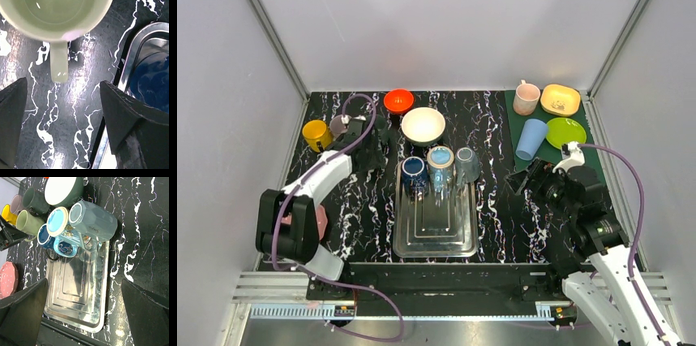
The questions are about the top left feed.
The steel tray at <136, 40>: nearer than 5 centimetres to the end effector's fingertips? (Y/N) N
